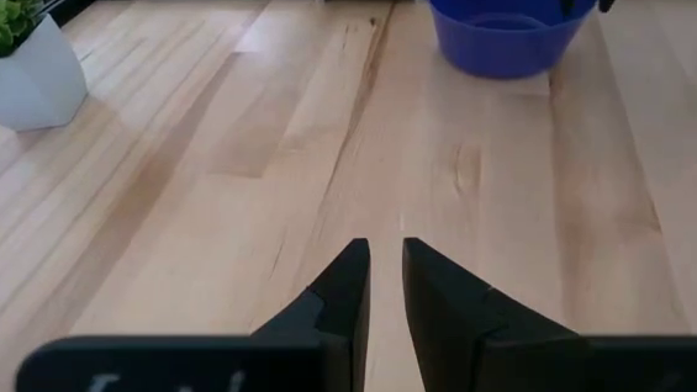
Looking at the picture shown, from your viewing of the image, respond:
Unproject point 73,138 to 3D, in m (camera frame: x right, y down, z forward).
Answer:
(-0.227, -0.047, 0.327)

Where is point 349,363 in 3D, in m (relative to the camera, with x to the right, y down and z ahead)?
(0.000, 0.025, 0.060)

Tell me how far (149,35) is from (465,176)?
0.382 m

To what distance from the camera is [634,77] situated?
0.295m

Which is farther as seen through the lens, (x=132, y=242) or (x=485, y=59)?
(x=485, y=59)

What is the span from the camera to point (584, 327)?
0.185 m

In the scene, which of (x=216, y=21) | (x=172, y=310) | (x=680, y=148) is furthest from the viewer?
(x=216, y=21)

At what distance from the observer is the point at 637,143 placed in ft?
0.828

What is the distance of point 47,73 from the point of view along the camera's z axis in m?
0.310

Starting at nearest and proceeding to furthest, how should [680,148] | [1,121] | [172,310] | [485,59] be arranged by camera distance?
1. [172,310]
2. [680,148]
3. [485,59]
4. [1,121]

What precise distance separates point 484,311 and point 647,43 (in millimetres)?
368

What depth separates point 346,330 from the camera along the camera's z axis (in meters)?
0.061

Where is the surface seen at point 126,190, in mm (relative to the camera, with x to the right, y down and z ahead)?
(-156, -4, 280)

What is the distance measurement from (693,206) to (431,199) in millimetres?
144

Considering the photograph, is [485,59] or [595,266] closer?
[595,266]

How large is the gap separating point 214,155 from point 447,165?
0.544 feet

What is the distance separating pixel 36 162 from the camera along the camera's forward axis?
31.3 cm

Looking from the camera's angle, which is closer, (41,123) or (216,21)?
(41,123)

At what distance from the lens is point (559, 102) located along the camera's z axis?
286 millimetres

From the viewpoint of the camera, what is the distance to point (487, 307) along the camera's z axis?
0.217ft

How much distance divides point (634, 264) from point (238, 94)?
0.993ft

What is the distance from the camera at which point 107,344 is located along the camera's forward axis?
3.6 centimetres

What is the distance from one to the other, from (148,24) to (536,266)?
46.9 cm
